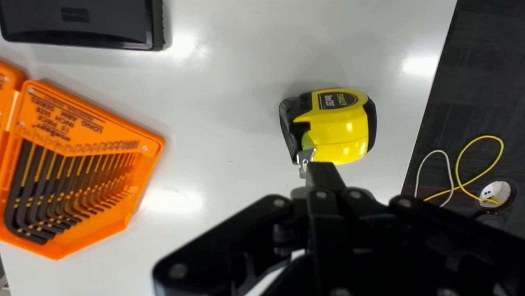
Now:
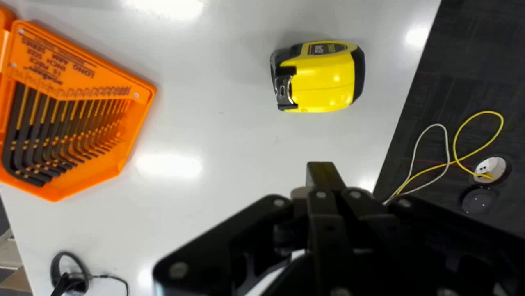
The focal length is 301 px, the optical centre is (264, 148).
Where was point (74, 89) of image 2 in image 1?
[82, 144]
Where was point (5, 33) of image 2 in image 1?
[16, 93]
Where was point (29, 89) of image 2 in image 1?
[36, 146]
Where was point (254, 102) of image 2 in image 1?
[263, 150]
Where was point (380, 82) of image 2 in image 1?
[389, 126]
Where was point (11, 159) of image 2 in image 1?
[13, 217]
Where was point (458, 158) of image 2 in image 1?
[462, 184]
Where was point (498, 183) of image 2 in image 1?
[504, 207]
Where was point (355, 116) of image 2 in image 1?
[366, 161]
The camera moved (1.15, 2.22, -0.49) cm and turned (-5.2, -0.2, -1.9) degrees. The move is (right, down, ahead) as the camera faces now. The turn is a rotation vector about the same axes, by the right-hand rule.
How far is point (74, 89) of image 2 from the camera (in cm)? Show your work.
Match in image 1: (82, 144)
Lens distortion: small
Without the rotation = (82, 144) rotated by (5.2, 0.2, 1.9) degrees = (83, 111)
Shift in y = 111 − 89 = 22 px
Pixels from centre = 111 − 148 = -37 px
Depth = (focal length × move down − pixels from centre × move ahead) / shift = (301 × 2.22 − (-37) × (-0.49)) / 22 = (668.22 − 18.13) / 22 = 650.09 / 22 = 29.5 cm
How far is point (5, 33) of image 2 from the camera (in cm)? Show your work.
Match in image 1: (16, 93)
Lens distortion: small
Without the rotation = (16, 93) rotated by (5.2, 0.2, 1.9) degrees = (15, 56)
Shift in y = 56 − 33 = 23 px
Pixels from centre = 56 − 148 = -92 px
Depth = (focal length × move down − pixels from centre × move ahead) / shift = (301 × 2.22 − (-92) × (-0.49)) / 23 = (668.22 − 45.08) / 23 = 623.14 / 23 = 27.1 cm
